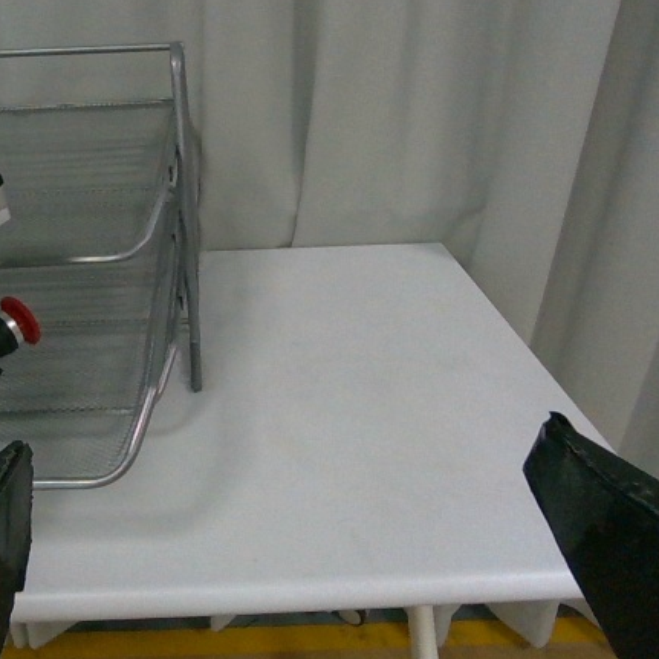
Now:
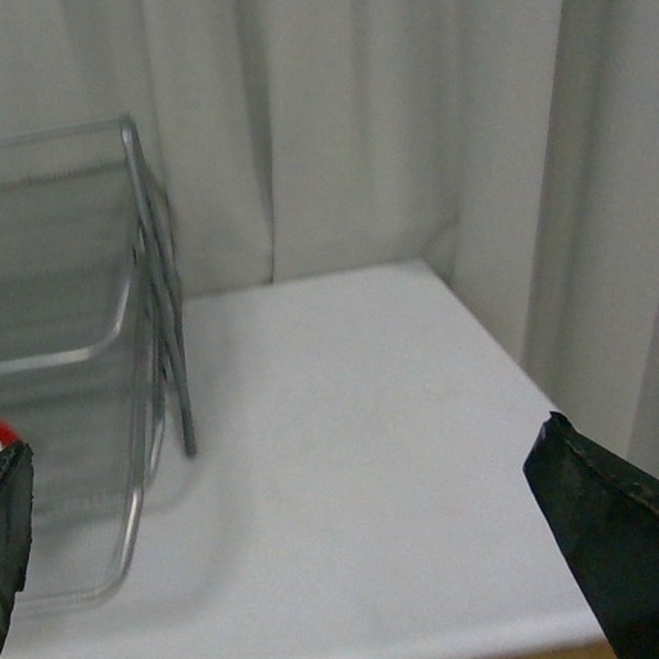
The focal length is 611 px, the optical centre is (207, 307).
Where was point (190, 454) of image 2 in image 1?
[195, 389]
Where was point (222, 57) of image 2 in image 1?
[277, 4]
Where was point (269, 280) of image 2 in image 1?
[288, 243]
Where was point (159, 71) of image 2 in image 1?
[213, 9]
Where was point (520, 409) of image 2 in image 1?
[526, 387]
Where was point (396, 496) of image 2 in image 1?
[396, 449]
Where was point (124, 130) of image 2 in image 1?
[174, 57]
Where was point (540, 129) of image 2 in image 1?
[582, 119]
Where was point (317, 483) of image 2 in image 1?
[318, 429]
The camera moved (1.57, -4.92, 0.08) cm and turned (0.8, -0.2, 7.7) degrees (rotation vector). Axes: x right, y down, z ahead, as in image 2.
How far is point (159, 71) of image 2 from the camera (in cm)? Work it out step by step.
In image 1: (213, 9)
Lens distortion: small
Corrected for the turn = (213, 9) rotated by (-0.8, 0.2, -7.7) degrees = (176, 21)
Parallax in y = 21 - 71 = -50 px
Pixels from centre = 21 - 307 = -286 px
Depth = (focal length × move down - pixels from centre × move ahead) / parallax = (611 × (-4.92) - (-286) × 0.08) / (-50) = (-3006.12 - (-22.88)) / (-50) = -2983.24 / (-50) = 59.7 cm
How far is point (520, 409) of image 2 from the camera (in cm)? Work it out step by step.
In image 1: (526, 387)
Lens distortion: small
Corrected for the turn = (526, 387) rotated by (-0.8, 0.2, -7.7) degrees = (538, 352)
Parallax in y = 352 - 409 = -57 px
Pixels from centre = 352 - 307 = 45 px
Depth = (focal length × move down - pixels from centre × move ahead) / parallax = (611 × (-4.92) - 45 × 0.08) / (-57) = (-3006.12 - 3.6) / (-57) = -3009.72 / (-57) = 52.8 cm
